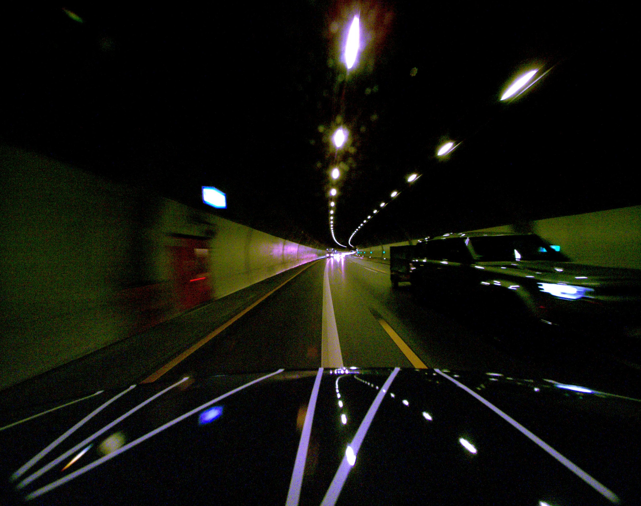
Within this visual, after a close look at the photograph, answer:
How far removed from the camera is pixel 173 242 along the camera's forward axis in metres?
6.17

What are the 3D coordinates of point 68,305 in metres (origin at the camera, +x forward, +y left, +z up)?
(3.57, 4.01, -0.78)

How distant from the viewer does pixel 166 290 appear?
575 centimetres

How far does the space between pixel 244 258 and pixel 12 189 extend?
28.5 ft

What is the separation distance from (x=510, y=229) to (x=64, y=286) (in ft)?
67.6

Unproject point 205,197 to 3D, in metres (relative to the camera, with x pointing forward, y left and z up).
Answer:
(6.58, 3.39, 1.69)

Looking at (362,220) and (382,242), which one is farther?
(382,242)

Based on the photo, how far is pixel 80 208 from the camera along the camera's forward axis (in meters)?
3.67

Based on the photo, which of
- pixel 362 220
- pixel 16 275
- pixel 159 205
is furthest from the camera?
pixel 362 220

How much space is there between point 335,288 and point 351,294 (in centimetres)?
181

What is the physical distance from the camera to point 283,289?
433 inches

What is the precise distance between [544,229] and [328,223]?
29910 mm

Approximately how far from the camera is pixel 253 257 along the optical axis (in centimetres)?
1288

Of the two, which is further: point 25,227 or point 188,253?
point 188,253

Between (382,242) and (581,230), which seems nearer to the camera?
(581,230)

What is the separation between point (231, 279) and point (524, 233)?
17.5 m

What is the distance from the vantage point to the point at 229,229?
921cm

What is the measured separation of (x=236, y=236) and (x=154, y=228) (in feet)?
16.0

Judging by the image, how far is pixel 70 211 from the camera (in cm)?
355

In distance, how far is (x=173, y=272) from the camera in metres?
6.08

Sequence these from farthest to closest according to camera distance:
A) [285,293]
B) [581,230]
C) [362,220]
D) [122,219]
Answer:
[362,220] > [581,230] > [285,293] > [122,219]

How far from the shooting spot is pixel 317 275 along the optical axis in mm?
16747

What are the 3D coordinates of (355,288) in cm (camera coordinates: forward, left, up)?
(1098, -167, -159)
